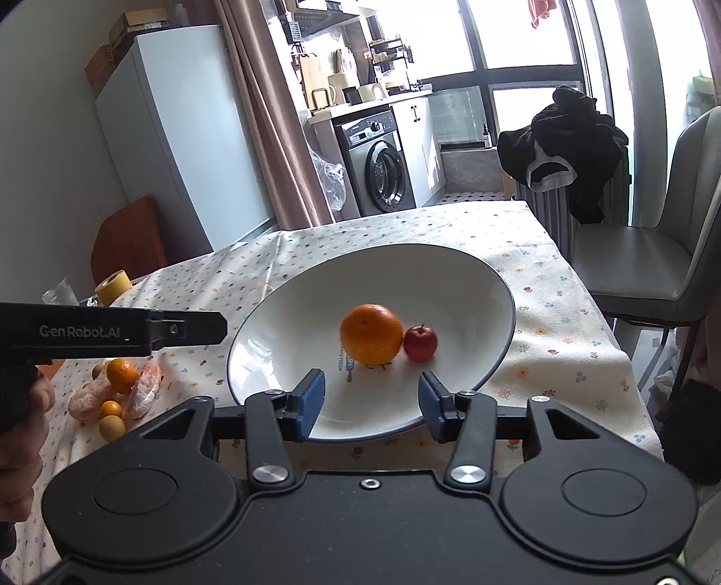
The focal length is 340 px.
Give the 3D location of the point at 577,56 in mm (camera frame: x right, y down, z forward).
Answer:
(1469, -1710, 1567)

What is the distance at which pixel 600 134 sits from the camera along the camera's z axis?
750 millimetres

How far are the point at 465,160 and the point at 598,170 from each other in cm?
183.1

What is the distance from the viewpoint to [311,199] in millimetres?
1335

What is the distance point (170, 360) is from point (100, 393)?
0.096 meters

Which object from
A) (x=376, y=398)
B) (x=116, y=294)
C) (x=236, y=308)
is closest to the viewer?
(x=376, y=398)

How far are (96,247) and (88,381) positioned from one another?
1.107 m

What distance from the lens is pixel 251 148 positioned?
1.126 metres

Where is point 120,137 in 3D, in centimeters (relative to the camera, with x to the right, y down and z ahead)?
(-98.2, -63.0, 93.4)

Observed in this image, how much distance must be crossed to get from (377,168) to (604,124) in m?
1.262

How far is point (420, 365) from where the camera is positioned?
0.224 metres

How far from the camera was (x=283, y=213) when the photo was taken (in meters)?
1.266

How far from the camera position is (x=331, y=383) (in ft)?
0.761

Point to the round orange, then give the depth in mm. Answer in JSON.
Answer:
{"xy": [371, 333], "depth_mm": 219}

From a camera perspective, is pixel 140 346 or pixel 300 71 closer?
pixel 140 346

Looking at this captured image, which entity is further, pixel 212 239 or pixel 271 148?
pixel 271 148

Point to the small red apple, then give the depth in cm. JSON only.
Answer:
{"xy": [420, 342], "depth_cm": 21.7}

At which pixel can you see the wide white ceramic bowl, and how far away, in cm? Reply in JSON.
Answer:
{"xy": [473, 279], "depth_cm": 24.7}

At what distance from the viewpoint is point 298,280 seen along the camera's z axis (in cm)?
30.6

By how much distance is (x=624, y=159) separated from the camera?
0.760 metres
